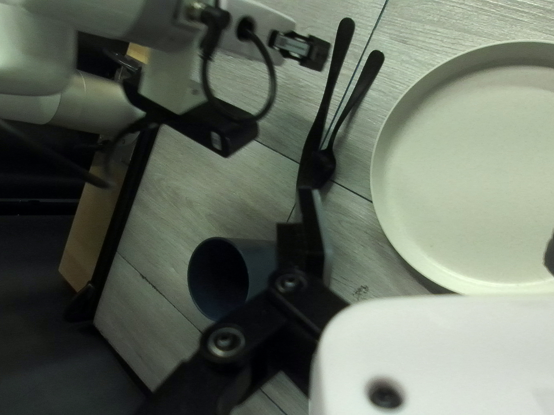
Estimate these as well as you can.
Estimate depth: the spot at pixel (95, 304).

32 inches

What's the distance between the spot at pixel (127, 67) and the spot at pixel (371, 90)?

18 inches

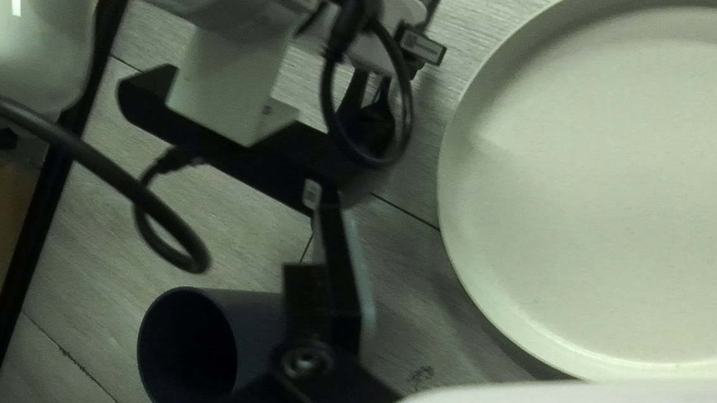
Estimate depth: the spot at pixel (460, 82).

20 inches

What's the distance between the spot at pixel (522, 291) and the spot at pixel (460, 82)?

6 inches

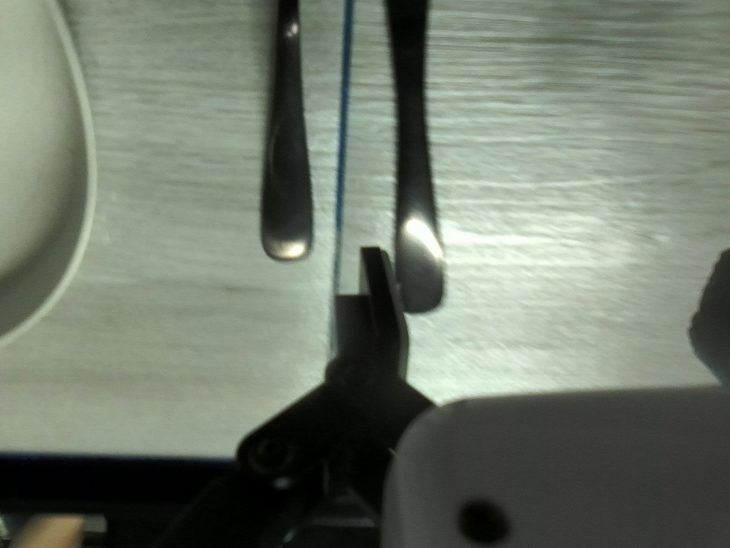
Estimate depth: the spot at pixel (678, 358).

10 inches

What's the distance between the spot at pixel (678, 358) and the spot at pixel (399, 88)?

7 inches

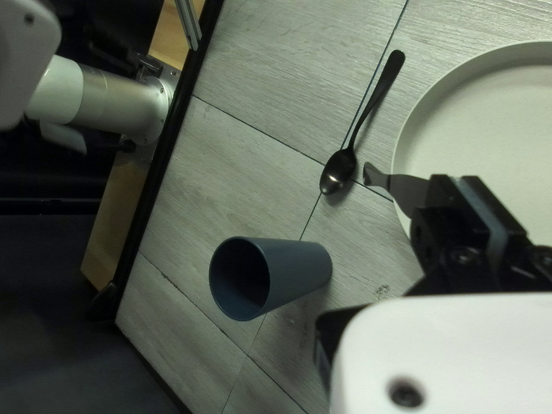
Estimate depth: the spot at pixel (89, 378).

29 inches

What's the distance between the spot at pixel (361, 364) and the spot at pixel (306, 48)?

22 inches

